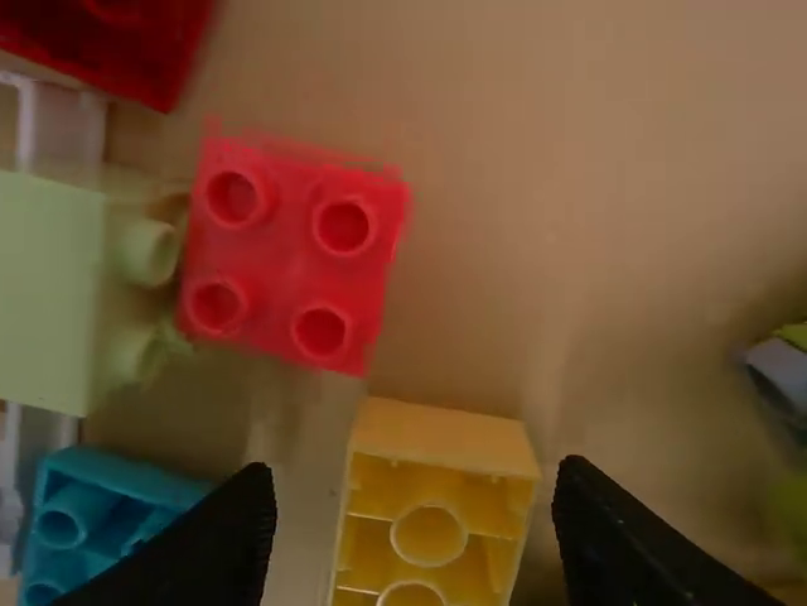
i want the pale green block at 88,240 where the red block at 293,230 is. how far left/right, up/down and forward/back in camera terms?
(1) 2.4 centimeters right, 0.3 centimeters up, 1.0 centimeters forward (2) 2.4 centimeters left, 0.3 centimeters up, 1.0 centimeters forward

1

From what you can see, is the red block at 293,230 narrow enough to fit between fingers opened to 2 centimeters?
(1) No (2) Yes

1

